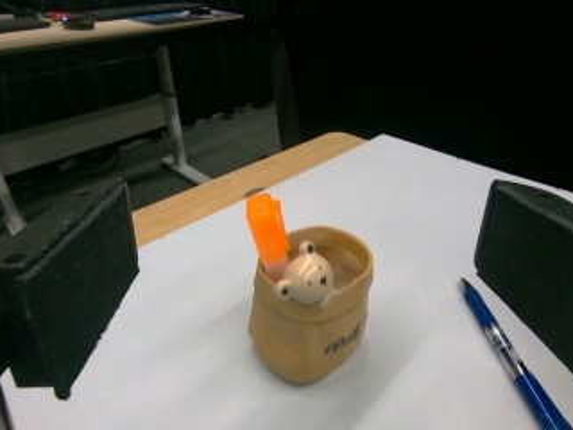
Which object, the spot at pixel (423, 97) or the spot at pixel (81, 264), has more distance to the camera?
The spot at pixel (423, 97), I'd say.
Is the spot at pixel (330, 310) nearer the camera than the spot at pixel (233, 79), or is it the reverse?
It's the spot at pixel (330, 310).
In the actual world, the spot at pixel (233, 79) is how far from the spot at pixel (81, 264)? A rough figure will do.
I get 259 centimetres.
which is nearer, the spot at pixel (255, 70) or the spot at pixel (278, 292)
That's the spot at pixel (278, 292).
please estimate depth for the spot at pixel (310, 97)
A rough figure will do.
Depth: 145 centimetres.
